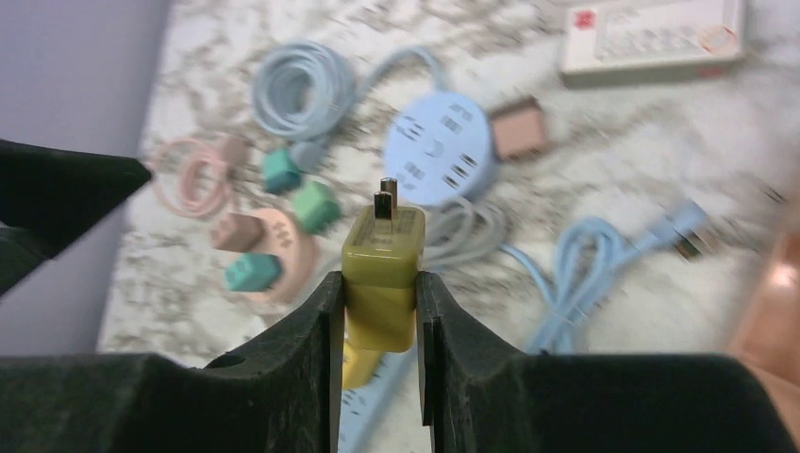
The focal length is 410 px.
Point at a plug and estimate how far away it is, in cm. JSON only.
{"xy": [381, 249], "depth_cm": 14.0}
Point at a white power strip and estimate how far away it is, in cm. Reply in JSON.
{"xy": [637, 41], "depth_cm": 29.6}
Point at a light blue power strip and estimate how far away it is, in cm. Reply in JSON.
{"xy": [365, 400], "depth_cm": 37.2}
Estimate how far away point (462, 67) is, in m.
0.40
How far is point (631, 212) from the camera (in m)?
0.31
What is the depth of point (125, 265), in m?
0.66
